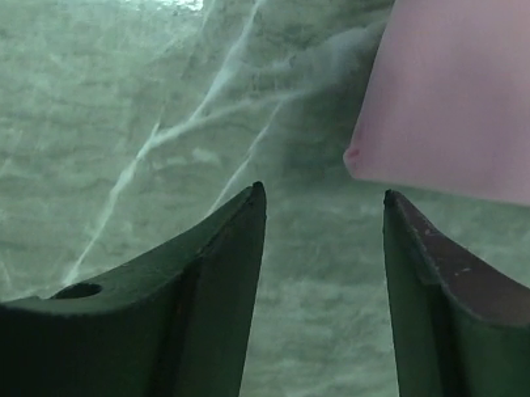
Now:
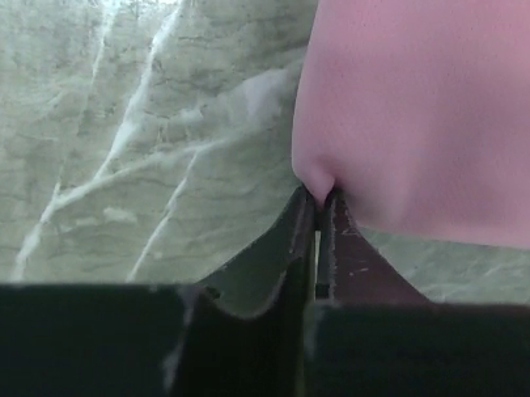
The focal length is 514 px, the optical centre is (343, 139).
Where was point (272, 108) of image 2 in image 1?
[351, 63]
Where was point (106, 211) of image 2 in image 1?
[195, 152]
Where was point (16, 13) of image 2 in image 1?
out of view
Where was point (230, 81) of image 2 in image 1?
[319, 37]
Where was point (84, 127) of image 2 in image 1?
[188, 71]
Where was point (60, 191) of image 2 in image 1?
[158, 131]
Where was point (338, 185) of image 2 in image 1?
moved
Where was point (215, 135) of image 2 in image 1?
[299, 86]
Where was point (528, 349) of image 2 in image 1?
on the gripper
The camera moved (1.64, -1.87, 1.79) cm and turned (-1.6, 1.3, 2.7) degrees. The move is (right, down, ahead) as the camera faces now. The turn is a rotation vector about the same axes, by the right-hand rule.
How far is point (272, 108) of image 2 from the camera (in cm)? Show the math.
Same point in image 1: (351, 63)
Lens distortion: small
Corrected for the turn = (351, 63) rotated by (1.6, -1.3, -2.7) degrees = (335, 48)
Disparity in x = 335 − 272 = 63 px
Pixels from centre = 335 − 343 = -8 px
Depth = (focal length × move right − pixels from centre × move ahead) ÷ disparity = (514 × 1.64 − (-8) × 1.79) ÷ 63 = (842.96 − (-14.32)) ÷ 63 = 857.28 ÷ 63 = 13.6 cm
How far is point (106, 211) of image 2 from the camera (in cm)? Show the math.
Same point in image 1: (195, 152)
Lens distortion: small
Corrected for the turn = (195, 152) rotated by (1.6, -1.3, -2.7) degrees = (183, 145)
Disparity in x = 183 − 106 = 77 px
Pixels from centre = 183 − 343 = -160 px
Depth = (focal length × move right − pixels from centre × move ahead) ÷ disparity = (514 × 1.64 − (-160) × 1.79) ÷ 77 = (842.96 − (-286.4)) ÷ 77 = 1129.36 ÷ 77 = 14.7 cm
